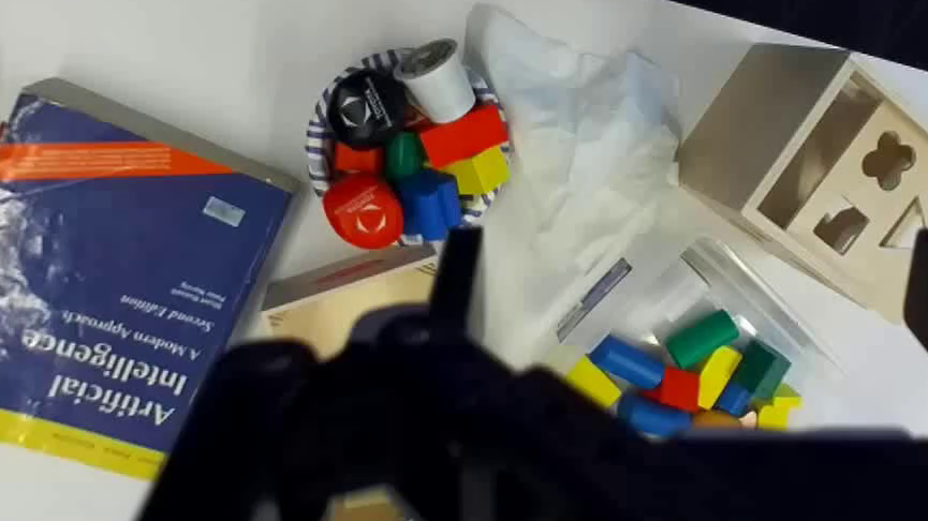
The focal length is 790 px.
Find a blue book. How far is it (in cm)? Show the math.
Position in the image: (123, 222)
Edges: (26, 446), (163, 123)
Span in pixels = √((163 − 26)² + (446 − 123)²) = 351 px
Actual span ≈ 24.9 cm
Distance from the camera = focal length × actual span ÷ span in pixels = 790 × 24.9 ÷ 351 = 56.0 cm
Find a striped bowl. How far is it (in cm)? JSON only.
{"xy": [381, 61], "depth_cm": 58.5}
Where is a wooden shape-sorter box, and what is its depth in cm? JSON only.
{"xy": [814, 158], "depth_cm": 58.6}
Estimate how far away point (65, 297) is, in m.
0.551
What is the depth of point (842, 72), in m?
0.544
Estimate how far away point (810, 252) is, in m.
0.571
